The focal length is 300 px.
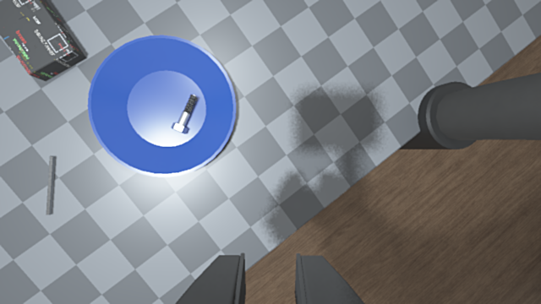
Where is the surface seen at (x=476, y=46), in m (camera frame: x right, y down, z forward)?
(0.288, -0.147, 0.427)

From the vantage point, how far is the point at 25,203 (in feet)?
1.088

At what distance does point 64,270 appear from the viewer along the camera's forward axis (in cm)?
33.9

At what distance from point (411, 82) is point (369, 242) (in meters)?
1.064

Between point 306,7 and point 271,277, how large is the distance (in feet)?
3.653

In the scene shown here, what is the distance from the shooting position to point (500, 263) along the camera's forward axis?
1.441 meters

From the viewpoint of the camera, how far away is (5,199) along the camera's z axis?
1.077ft

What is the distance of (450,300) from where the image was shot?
139.6 cm

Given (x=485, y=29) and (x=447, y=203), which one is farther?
(x=447, y=203)

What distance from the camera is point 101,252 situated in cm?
34.5

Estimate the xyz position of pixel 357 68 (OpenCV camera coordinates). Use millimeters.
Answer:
(114, -108, 396)

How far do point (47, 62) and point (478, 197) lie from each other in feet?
5.421

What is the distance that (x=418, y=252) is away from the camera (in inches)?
53.76

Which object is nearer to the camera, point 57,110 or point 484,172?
point 57,110

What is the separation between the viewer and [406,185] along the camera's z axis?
4.432 feet

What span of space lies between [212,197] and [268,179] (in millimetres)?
71

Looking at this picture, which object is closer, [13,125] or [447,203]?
[13,125]

